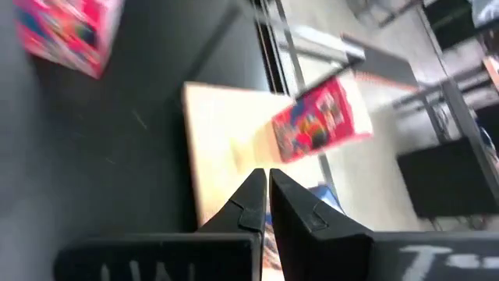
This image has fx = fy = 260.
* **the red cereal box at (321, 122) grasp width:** 7.5cm
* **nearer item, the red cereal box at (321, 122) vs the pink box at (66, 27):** The pink box
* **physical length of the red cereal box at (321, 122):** 12.7cm
